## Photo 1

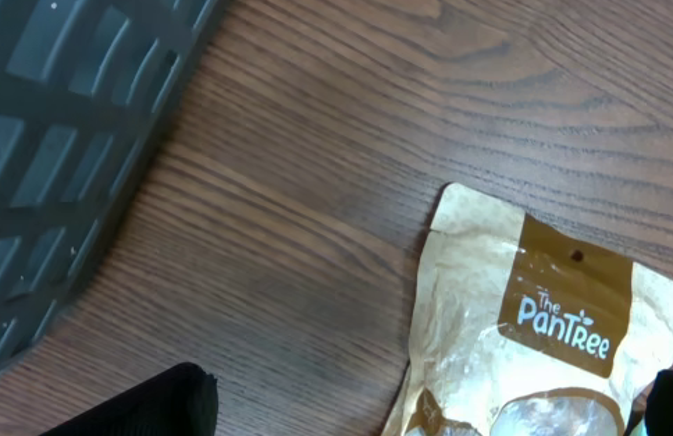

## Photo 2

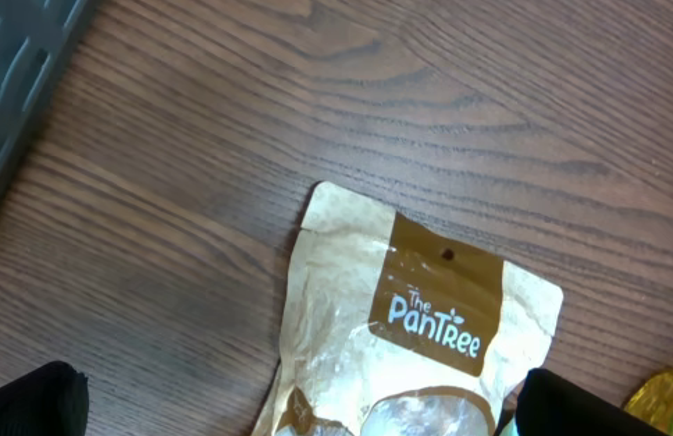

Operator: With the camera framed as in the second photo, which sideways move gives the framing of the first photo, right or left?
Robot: Left.
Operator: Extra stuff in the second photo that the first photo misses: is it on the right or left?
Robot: Right.
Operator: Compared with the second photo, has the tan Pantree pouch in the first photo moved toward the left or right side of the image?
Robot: Right.
